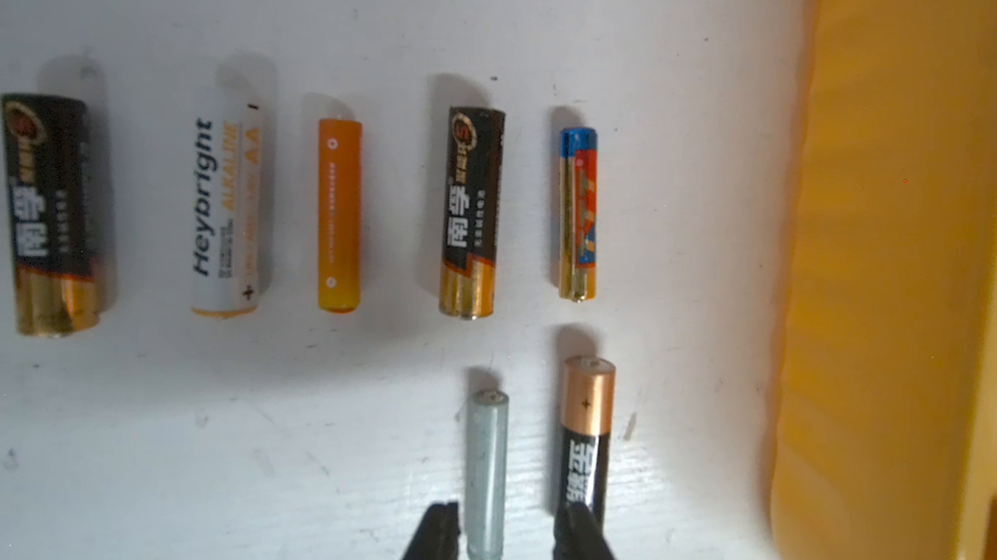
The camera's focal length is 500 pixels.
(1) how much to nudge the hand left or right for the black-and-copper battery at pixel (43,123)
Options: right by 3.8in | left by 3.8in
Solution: left by 3.8in
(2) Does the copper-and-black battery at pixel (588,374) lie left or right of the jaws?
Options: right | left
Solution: right
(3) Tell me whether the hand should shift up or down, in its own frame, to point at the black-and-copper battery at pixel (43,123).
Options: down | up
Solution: up
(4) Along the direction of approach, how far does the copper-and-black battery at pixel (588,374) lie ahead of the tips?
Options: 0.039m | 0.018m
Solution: 0.039m
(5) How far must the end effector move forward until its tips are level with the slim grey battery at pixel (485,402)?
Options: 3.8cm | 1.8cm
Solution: 3.8cm
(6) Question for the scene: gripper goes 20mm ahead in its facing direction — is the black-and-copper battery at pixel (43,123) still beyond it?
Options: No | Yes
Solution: Yes
